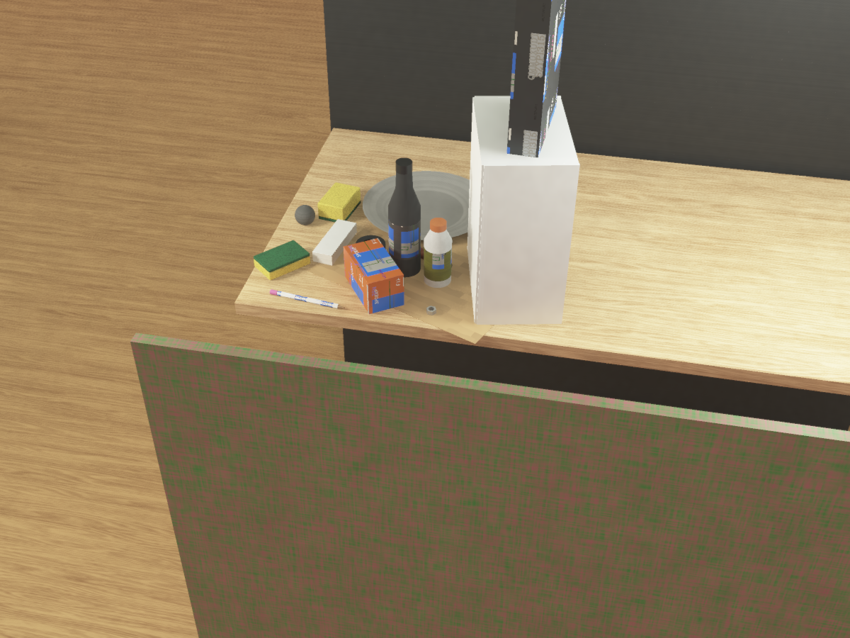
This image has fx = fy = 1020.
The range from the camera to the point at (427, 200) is 2.1 meters.
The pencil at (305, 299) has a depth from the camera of 1.9 meters.
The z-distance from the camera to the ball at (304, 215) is 2.0 meters.
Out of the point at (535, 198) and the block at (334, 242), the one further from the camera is the block at (334, 242).
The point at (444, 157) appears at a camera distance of 2.3 meters.
